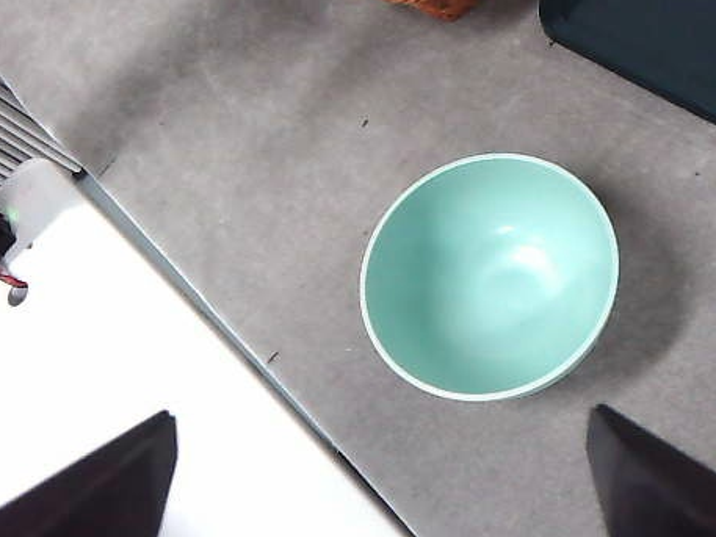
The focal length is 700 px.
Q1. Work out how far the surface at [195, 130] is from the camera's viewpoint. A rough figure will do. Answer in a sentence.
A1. In this image, the depth of the surface at [195, 130] is roughly 51cm.

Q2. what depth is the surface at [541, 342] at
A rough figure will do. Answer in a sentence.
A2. Seen from the camera, the surface at [541, 342] lies at a depth of 34cm.

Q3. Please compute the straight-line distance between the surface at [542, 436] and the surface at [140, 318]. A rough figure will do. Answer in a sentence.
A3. Measured point to point, the surface at [542, 436] and the surface at [140, 318] are 27cm apart.

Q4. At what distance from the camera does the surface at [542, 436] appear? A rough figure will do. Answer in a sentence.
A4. From where the picture was taken, the surface at [542, 436] is about 34cm away.

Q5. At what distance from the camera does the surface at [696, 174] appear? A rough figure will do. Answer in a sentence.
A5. The range from the camera to the surface at [696, 174] is 35cm.

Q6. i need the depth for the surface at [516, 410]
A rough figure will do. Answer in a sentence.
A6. The distance between the camera and the surface at [516, 410] comes out to 35cm.

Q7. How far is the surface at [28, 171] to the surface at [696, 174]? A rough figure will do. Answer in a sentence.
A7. The distance of the surface at [28, 171] from the surface at [696, 174] is about 48cm.

